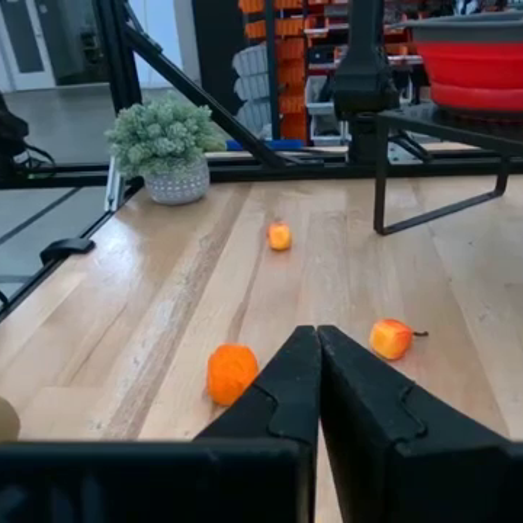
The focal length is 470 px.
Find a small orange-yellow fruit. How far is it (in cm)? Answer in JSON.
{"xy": [231, 368], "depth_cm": 31.8}
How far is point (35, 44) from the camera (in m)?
5.111
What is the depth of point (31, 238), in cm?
269.4
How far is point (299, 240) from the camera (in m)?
0.546
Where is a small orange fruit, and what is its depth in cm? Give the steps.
Location: (392, 334)
Endpoints: (372, 327), (407, 348)
Span in the image = √((407 - 372)² + (348 - 327)²) = 41 px
True span ≈ 2.9 cm
Depth = focal length × true span / span in the image = 470 × 2.9 / 41 = 33.2 cm
